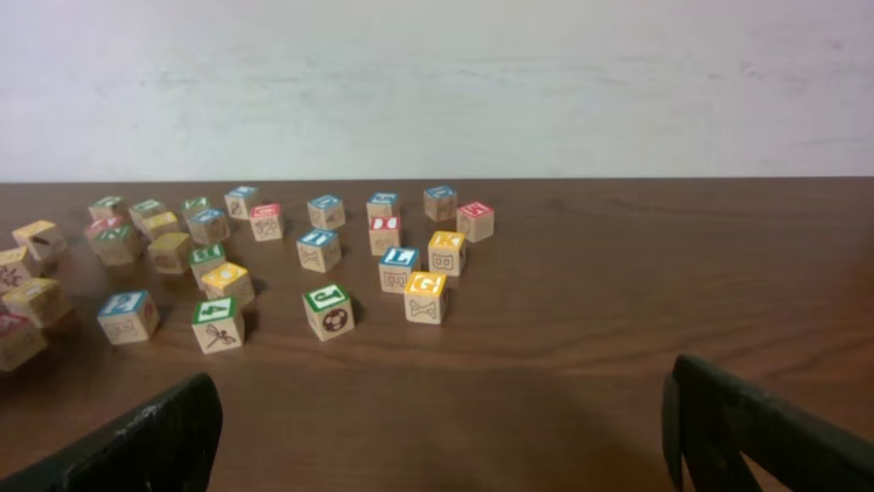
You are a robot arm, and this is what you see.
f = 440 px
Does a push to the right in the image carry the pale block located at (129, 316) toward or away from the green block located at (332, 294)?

toward

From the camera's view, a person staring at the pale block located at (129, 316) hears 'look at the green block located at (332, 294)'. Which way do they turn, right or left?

right

